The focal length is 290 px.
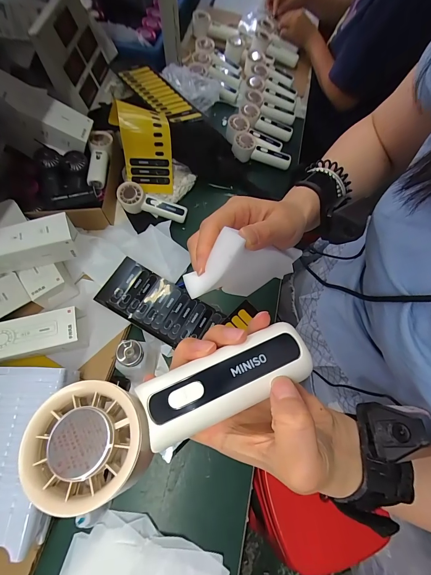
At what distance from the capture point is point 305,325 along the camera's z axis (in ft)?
1.595

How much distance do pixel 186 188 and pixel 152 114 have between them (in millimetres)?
174

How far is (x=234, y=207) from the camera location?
9.15 inches

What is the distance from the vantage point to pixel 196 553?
1.479ft

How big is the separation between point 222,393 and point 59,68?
2.560ft

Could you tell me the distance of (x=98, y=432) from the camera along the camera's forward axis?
140mm

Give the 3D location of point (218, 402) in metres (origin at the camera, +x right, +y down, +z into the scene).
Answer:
(0.001, 0.063, 0.156)

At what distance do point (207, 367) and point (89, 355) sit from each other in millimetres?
440

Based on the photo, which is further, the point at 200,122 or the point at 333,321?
the point at 200,122

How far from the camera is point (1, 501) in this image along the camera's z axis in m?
0.383

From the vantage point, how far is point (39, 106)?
578mm

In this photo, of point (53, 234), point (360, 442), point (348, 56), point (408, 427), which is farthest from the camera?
point (348, 56)

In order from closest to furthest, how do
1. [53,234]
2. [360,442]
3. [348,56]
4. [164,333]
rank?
[360,442]
[53,234]
[164,333]
[348,56]

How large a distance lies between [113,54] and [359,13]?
687 mm

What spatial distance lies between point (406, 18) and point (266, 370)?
0.977m

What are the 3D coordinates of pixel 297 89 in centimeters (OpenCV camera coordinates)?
(24.7, -59.9, 86.4)

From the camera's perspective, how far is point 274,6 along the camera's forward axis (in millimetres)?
983

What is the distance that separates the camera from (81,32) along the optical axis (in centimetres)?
65.9

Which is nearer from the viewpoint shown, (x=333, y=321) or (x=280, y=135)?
(x=333, y=321)

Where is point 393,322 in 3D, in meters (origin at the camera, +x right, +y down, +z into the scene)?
(0.167, 0.033, 0.268)

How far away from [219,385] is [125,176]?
65.8 cm

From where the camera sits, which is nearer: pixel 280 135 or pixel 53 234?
pixel 53 234

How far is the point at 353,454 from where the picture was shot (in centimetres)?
19.8
